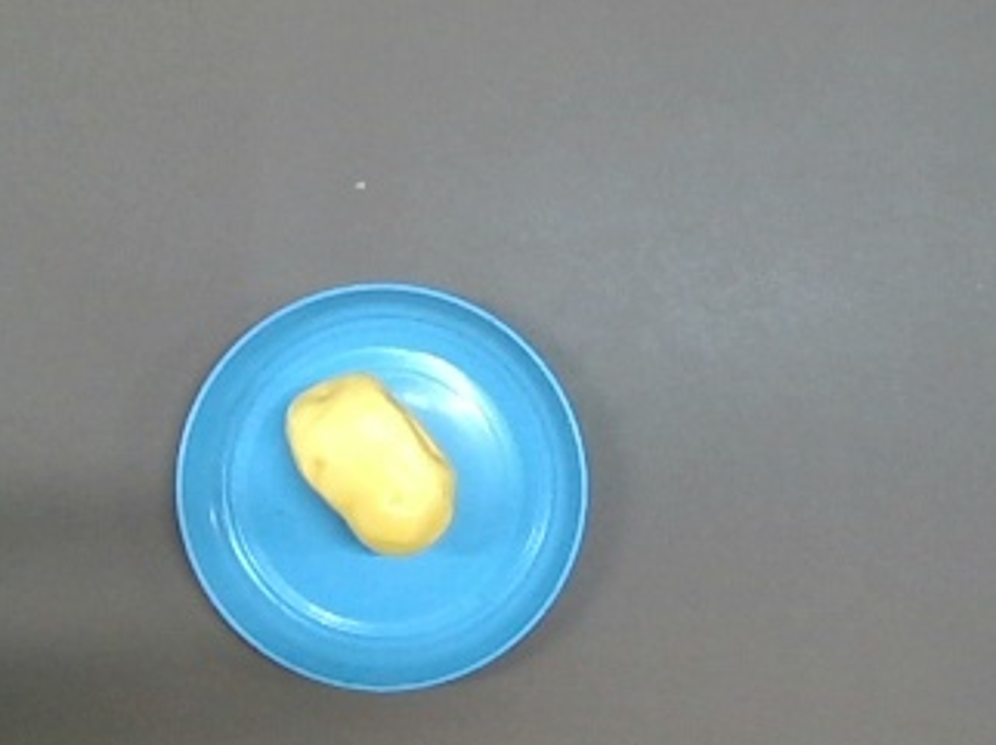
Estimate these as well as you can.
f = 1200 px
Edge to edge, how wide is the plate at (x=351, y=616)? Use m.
Roughly 0.197 m.
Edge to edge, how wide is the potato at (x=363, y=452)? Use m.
Roughly 0.057 m.
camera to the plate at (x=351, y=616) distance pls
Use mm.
It's about 592 mm away.
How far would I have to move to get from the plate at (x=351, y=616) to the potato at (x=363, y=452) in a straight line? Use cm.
Looks like 9.5 cm.
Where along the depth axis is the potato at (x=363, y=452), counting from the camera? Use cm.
About 54.3 cm from the camera.
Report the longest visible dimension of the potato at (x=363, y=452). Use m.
Estimated 0.093 m.
